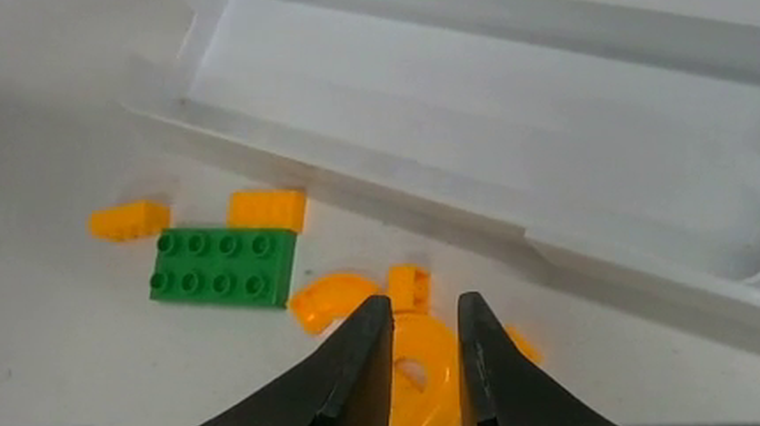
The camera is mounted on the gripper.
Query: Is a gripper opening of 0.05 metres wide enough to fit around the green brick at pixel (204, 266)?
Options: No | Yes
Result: Yes
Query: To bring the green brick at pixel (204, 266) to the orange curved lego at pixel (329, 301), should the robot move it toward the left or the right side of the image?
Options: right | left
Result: right
